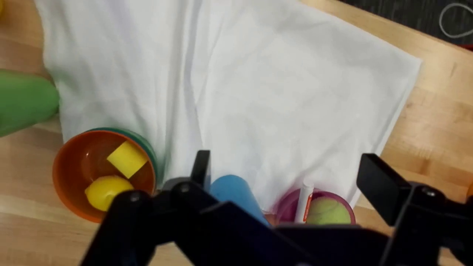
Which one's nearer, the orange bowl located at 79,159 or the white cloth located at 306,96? The orange bowl, it seems.
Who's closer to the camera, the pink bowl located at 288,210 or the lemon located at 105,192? That's the lemon.
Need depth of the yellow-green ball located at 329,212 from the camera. I'd estimate 15.3 inches.
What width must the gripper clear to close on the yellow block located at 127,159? About 1.4 inches, judging by the image.
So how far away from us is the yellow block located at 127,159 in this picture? Close to 12.6 inches.
